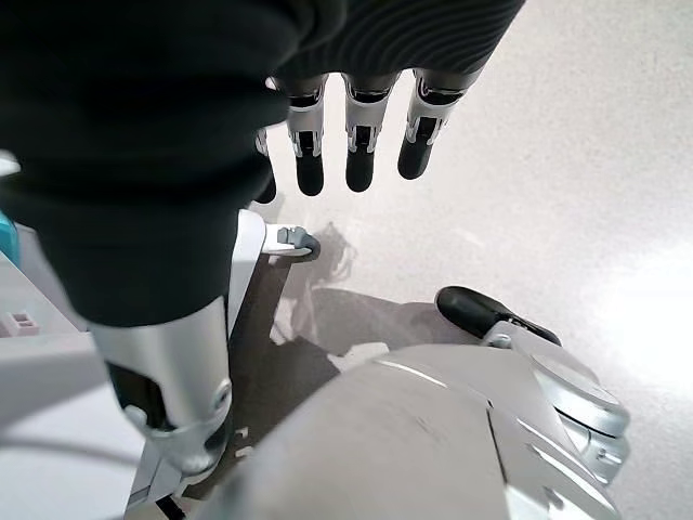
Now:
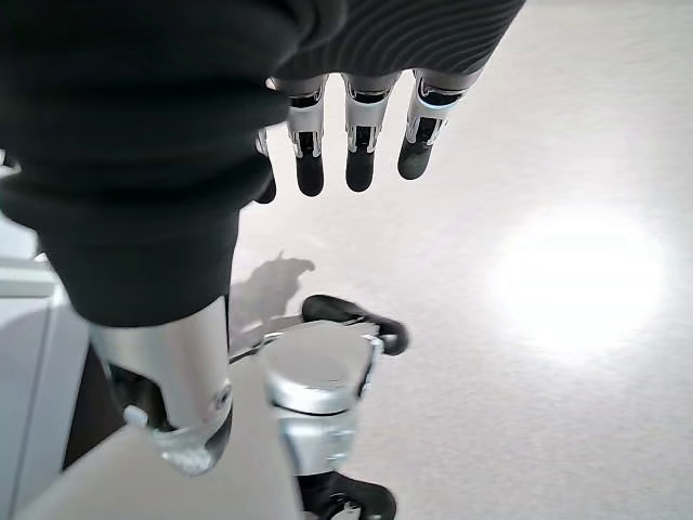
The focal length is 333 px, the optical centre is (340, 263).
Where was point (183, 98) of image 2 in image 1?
on the gripper
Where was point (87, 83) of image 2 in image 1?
on the gripper
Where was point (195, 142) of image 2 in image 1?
on the gripper
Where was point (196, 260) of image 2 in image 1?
on the gripper
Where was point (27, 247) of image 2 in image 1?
hidden
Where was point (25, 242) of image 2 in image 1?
hidden
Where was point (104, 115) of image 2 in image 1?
on the gripper
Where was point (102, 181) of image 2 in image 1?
on the gripper
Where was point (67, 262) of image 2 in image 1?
on the gripper
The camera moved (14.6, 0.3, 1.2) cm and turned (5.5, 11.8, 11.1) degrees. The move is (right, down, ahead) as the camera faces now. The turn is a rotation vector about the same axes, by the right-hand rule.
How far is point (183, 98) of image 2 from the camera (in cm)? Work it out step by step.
Same point in image 1: it moves with the camera, so can't triangulate
Depth ≈ 4.3 cm
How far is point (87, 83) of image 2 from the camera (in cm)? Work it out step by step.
Same point in image 1: it moves with the camera, so can't triangulate
Depth ≈ 3.9 cm
